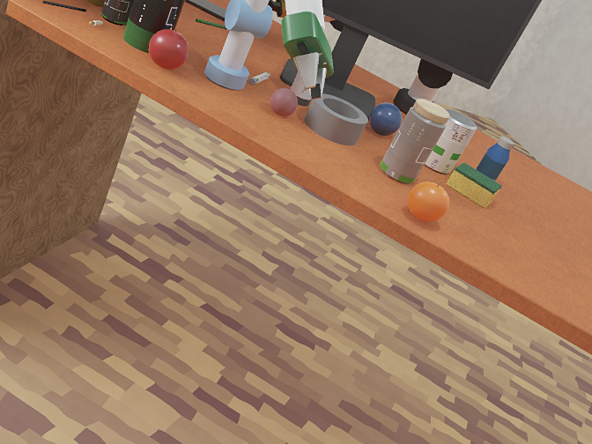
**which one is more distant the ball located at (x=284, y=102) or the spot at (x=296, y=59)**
The ball located at (x=284, y=102).

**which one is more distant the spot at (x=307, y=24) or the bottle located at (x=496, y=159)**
The bottle located at (x=496, y=159).

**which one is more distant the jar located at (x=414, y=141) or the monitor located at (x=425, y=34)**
The monitor.

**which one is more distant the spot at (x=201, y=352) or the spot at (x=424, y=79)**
The spot at (x=201, y=352).

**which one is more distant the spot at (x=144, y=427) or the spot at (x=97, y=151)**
The spot at (x=97, y=151).

